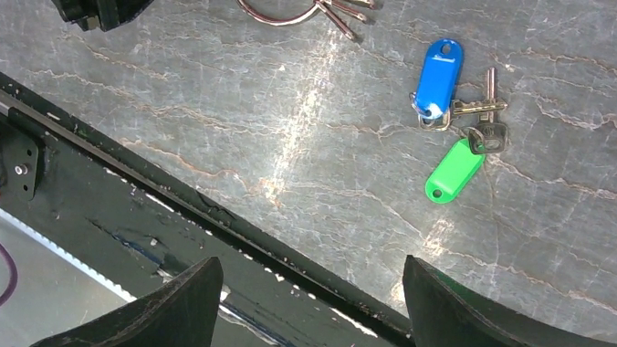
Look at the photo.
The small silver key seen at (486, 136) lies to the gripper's right.
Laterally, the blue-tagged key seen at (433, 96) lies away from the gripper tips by 8 cm to the right.
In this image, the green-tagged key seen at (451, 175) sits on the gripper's right.
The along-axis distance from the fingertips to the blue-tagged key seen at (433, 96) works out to 14 cm.
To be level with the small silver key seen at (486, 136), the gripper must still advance 12 cm.
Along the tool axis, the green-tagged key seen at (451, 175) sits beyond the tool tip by 11 cm.
